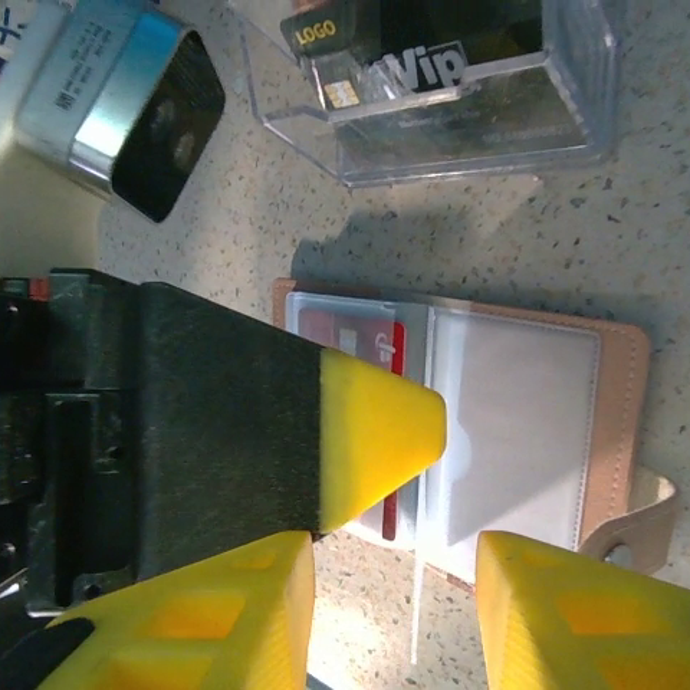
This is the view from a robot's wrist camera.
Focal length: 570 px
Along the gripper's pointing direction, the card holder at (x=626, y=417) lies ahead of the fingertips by 2.6 inches.
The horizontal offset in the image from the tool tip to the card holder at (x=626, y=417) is 2.6 inches right.
